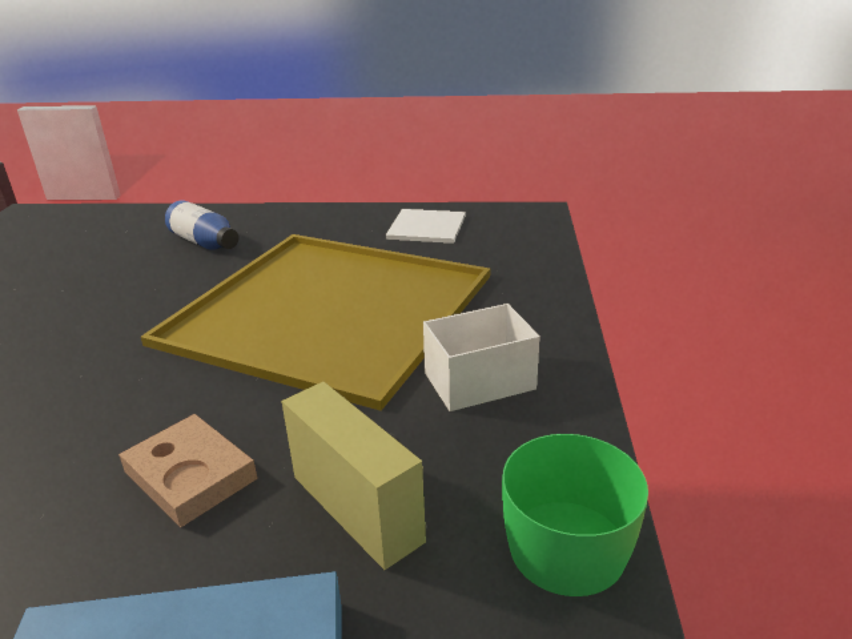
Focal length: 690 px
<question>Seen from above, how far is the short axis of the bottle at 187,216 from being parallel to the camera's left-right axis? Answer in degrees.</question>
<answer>47</answer>
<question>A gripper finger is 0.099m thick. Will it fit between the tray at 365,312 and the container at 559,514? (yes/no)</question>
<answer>Yes.</answer>
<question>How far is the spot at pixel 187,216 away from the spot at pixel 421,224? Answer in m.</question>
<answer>0.354</answer>
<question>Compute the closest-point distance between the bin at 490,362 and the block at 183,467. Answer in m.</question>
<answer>0.197</answer>
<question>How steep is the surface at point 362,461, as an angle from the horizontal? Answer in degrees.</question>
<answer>0</answer>
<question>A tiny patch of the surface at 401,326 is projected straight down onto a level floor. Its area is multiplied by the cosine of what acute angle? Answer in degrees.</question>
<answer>0</answer>
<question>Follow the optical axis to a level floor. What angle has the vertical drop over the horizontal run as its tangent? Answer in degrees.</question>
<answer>31</answer>
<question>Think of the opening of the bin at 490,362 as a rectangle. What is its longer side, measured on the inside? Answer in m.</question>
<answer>0.094</answer>
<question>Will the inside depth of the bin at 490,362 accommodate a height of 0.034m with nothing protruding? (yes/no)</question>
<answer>Yes.</answer>
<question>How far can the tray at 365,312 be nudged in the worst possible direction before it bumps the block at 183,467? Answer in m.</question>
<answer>0.097</answer>
